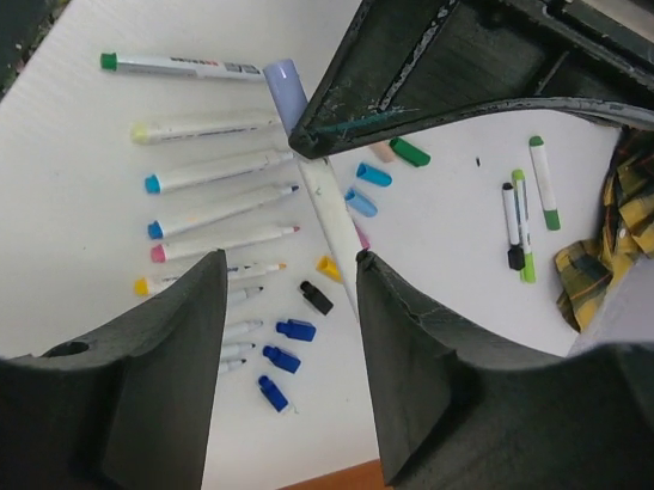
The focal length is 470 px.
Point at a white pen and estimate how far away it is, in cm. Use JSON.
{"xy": [169, 226], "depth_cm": 30.4}
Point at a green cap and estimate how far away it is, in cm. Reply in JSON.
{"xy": [402, 148], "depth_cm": 38.8}
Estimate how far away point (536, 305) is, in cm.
56.1
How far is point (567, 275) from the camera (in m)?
0.550
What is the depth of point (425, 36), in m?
0.150
